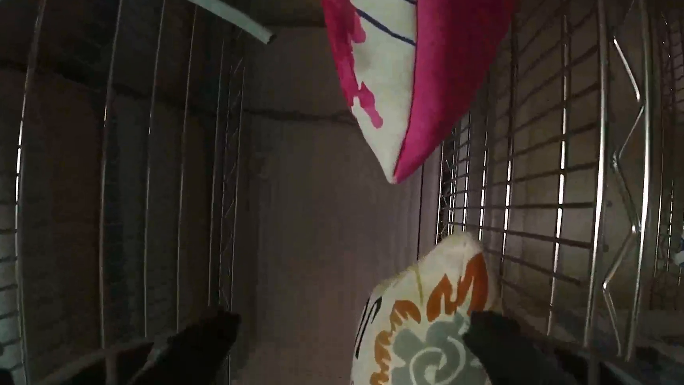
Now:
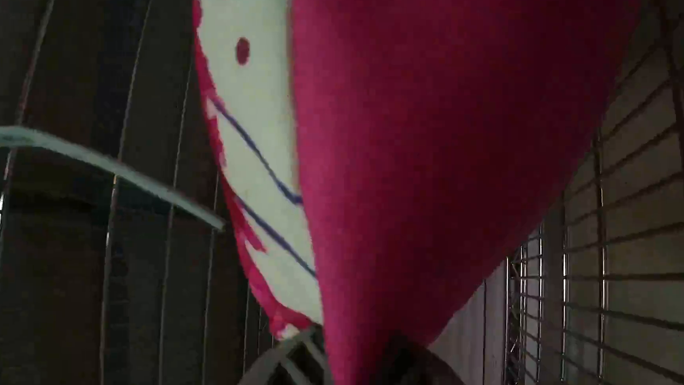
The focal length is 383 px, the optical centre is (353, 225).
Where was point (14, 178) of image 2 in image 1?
[40, 39]
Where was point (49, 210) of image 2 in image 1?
[61, 75]
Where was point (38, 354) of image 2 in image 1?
[54, 199]
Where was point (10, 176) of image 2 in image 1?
[38, 35]
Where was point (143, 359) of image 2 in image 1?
[133, 221]
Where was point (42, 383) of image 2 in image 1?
[57, 226]
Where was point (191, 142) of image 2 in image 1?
[167, 32]
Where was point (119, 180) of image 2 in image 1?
[113, 56]
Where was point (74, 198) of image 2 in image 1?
[80, 68]
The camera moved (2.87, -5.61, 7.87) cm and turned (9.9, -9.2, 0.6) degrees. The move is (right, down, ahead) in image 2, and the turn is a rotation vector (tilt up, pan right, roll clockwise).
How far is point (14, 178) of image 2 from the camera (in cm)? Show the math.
In image 1: (40, 39)
Lens distortion: too large to triangulate
Depth by eye ≈ 21.9 cm
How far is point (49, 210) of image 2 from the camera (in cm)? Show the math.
In image 1: (61, 75)
Lens distortion: too large to triangulate
Depth by eye ≈ 25.2 cm
